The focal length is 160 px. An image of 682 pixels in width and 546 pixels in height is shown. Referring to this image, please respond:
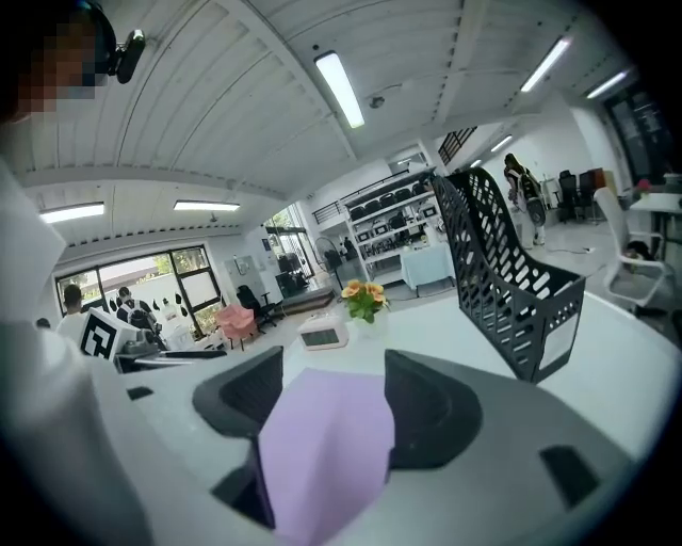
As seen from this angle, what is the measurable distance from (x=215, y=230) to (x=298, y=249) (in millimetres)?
2628

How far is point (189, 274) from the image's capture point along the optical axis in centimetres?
305.3

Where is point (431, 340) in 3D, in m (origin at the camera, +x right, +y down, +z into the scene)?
(0.204, 0.140, 0.284)

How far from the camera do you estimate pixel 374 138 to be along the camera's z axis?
2549 mm

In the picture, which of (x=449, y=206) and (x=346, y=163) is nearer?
(x=449, y=206)

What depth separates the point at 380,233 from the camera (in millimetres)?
2884

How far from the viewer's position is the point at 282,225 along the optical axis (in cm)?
500.6

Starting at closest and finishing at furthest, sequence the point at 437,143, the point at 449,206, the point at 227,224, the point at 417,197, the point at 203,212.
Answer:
the point at 449,206
the point at 417,197
the point at 203,212
the point at 227,224
the point at 437,143

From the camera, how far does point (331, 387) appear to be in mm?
229

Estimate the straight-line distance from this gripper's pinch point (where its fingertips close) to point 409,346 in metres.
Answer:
0.28

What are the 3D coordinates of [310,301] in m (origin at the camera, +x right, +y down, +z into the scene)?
(-0.498, 0.682, 3.771)

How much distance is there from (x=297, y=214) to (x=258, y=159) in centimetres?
323.7

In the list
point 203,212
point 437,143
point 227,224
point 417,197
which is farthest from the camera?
point 437,143

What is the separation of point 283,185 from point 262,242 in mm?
2303

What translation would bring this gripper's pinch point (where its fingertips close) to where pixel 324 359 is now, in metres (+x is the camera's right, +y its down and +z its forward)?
(-0.010, 0.165, 0.266)

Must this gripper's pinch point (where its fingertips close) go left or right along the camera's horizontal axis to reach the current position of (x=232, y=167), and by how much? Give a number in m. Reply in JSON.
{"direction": "left", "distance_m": 1.536}

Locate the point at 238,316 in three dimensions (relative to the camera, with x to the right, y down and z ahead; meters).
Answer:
(-1.950, 0.912, 3.038)

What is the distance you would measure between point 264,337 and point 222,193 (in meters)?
2.86

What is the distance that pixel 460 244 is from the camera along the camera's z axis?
0.26 m

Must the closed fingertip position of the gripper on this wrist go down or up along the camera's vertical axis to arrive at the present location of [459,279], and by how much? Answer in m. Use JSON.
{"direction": "up", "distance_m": 0.037}

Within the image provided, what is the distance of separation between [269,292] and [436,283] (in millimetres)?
3929

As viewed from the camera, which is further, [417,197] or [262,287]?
[262,287]

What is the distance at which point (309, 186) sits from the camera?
137.40 inches

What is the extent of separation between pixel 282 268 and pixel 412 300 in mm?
4018

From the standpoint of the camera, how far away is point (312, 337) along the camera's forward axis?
420mm

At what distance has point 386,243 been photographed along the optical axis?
381.8 centimetres
